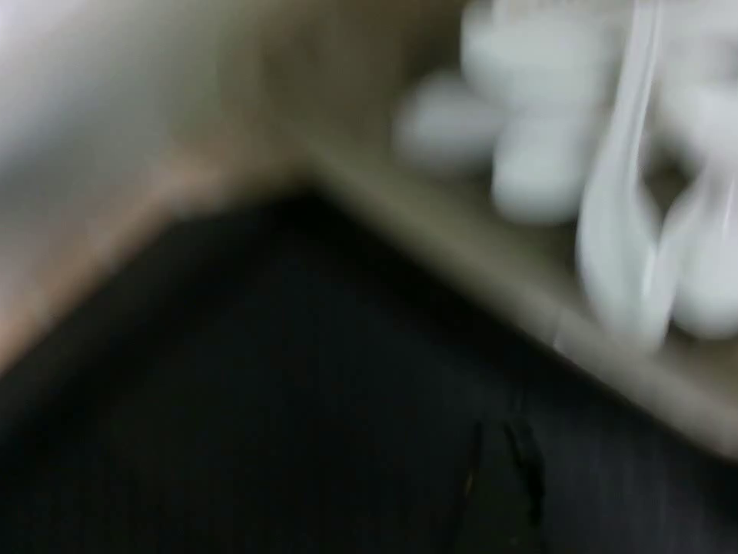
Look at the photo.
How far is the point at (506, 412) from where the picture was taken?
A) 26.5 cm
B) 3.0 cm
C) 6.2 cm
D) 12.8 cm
A) 26.5 cm
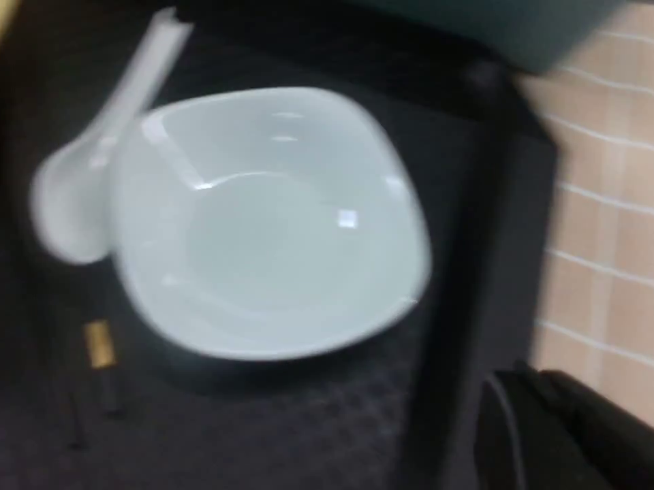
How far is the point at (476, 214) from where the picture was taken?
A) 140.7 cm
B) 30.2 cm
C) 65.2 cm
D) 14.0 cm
B) 30.2 cm
